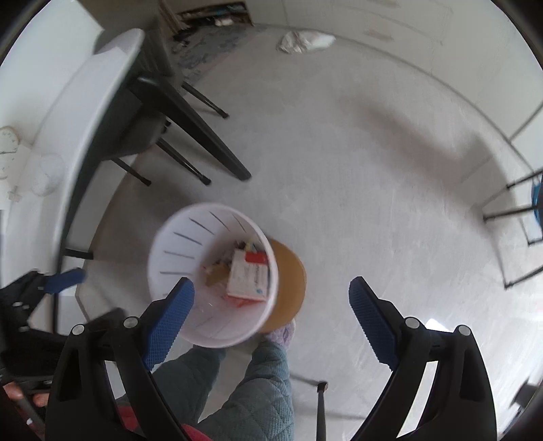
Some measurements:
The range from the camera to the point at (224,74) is 1.173 m.
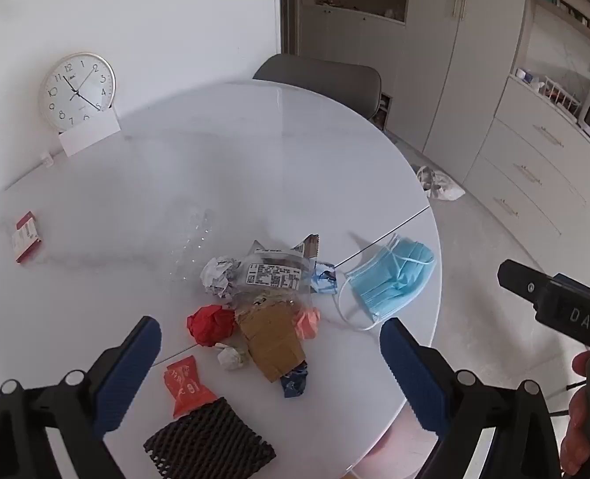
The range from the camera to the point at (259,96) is 0.746 m.
